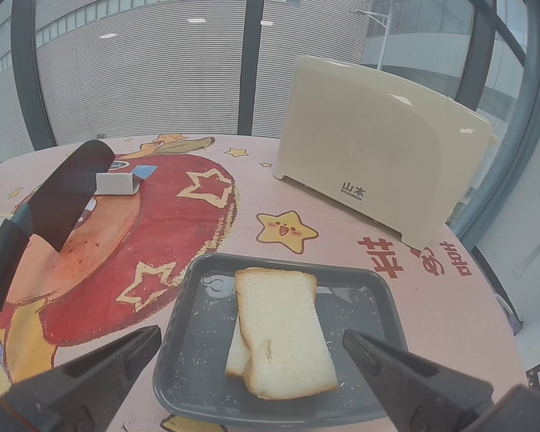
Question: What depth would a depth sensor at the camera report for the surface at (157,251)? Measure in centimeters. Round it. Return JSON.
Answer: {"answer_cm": 15}

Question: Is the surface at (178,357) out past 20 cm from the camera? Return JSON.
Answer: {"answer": false}

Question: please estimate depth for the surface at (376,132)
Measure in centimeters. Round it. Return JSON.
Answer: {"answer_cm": 18}

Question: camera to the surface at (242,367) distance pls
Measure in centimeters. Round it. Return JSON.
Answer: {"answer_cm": 9}

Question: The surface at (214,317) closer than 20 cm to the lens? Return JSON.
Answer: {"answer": true}

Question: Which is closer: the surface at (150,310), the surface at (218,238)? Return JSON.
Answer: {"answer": "surface at (150,310)"}

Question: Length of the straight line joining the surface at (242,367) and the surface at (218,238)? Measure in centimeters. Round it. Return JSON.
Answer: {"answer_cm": 11}

